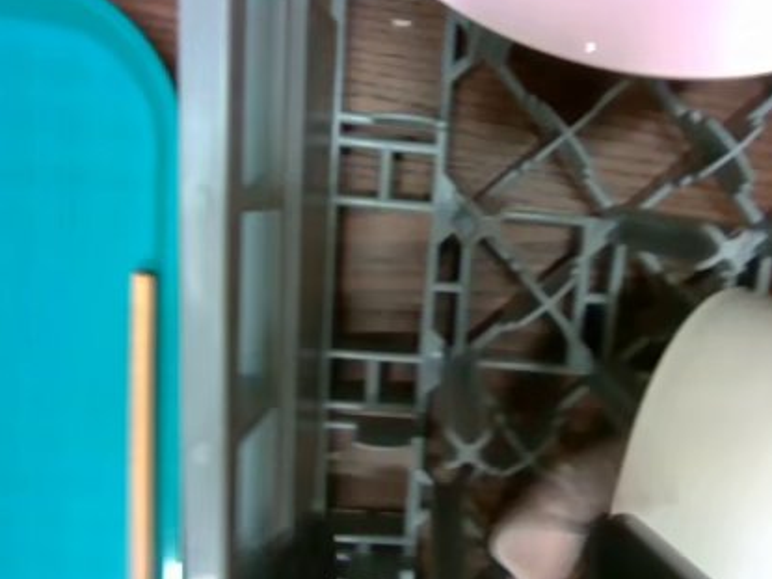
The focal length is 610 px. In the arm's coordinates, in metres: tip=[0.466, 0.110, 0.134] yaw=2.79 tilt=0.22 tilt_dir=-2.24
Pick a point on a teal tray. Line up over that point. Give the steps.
Teal tray: pixel (26, 105)
Spot straight below the gripper: (451, 425)
Gap right in the picture ~ -0.141 m
Gap up in the picture ~ 0.082 m
Picture right, in the arm's axes = (cos(yaw), sin(yaw)) = (cos(2.79), sin(2.79)) = (-0.939, 0.344)
Picture up, in the arm's axes = (-sin(yaw), cos(yaw)) = (-0.344, -0.939)
Move = gap right * picture right + gap up * picture up = -0.141 * (-0.939, 0.344) + 0.082 * (-0.344, -0.939) = (0.104, -0.126) m
New position = tip + move = (0.466, 0.110) + (0.104, -0.126) = (0.570, -0.016) m
Distance to move = sqrt(0.104**2 + (-0.126)**2) = 0.163 m
Lined up already (within 0.02 m)? 0.163 >= 0.02, so no
